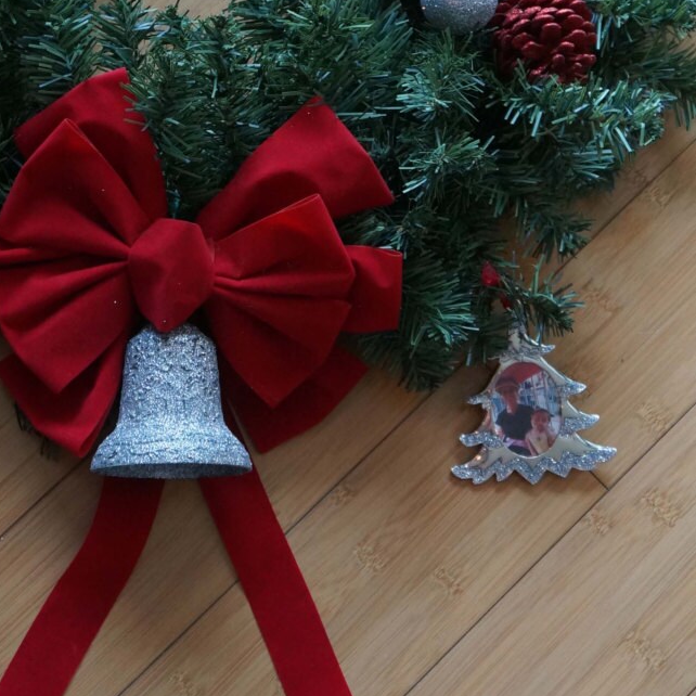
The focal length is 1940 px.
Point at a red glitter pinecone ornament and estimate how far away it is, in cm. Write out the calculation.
Location: (545, 33)
Endpoints: (498, 7), (594, 60)
Size in the image = √((594 − 498)² + (60 − 7)²) = 110 px
True size ≈ 6.0 cm
Depth = focal length × true size / size in the image = 1940 × 6.0 / 110 = 105.8 cm
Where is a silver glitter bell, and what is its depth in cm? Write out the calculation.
Location: (171, 411)
Endpoints: (171, 332), (171, 479)
Size in the image = 479 − 332 = 147 px
True size ≈ 8.0 cm
Depth = focal length × true size / size in the image = 1940 × 8.0 / 147 = 105.6 cm
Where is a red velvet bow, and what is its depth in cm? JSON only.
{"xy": [175, 268], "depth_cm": 103.5}
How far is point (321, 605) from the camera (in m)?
1.11
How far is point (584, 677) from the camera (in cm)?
110.7
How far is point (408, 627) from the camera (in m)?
1.11
